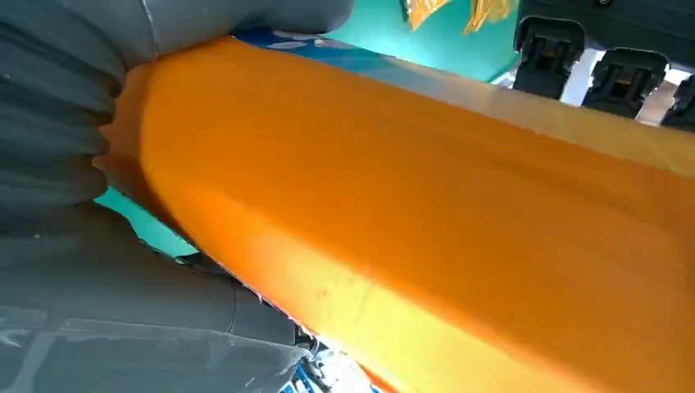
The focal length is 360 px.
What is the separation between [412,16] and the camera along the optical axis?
14.24 inches

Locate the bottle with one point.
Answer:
(411, 230)
